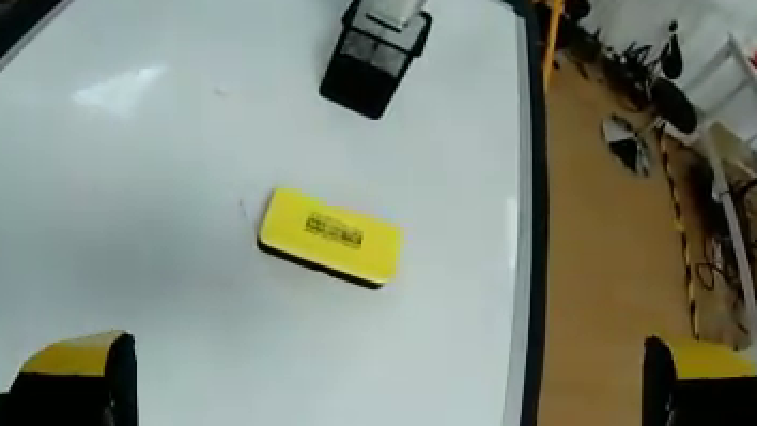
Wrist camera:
Give me the longest visible dimension of the yellow eraser @ 328,238. Measure in meters. Roughly is fine. Digits only. -> 0.11
